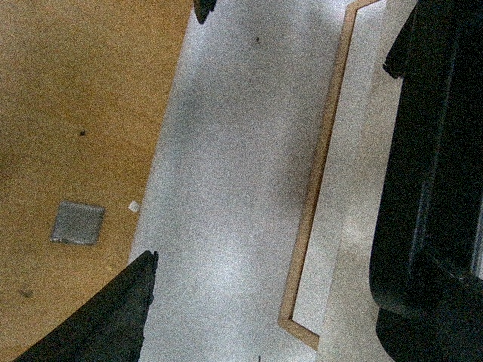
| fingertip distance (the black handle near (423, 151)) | 58 millimeters |
